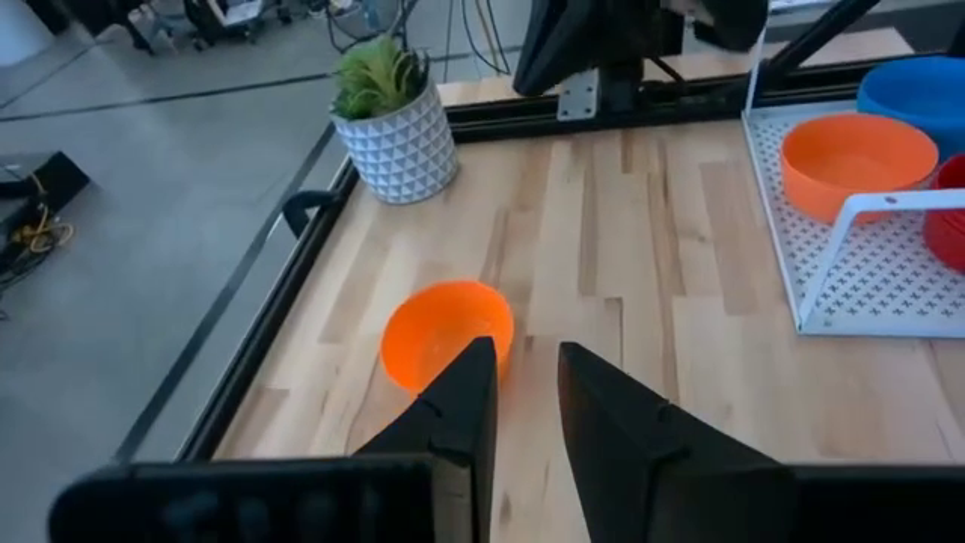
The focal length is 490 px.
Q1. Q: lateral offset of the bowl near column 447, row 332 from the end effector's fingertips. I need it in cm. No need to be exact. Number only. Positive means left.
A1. 5

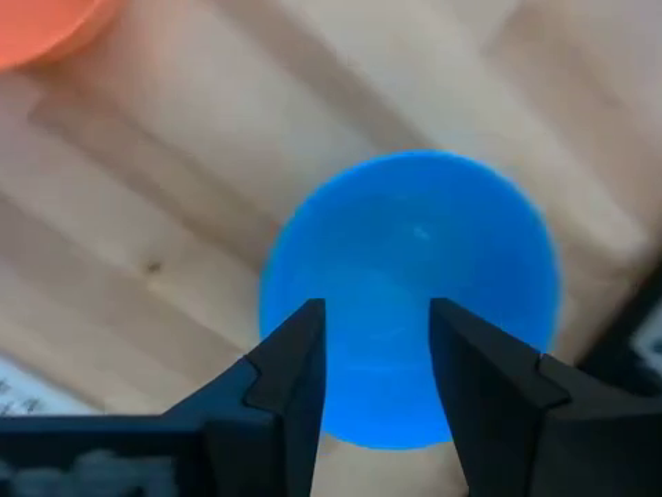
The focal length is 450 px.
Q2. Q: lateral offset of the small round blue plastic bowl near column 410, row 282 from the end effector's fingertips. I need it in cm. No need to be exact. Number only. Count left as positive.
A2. -2

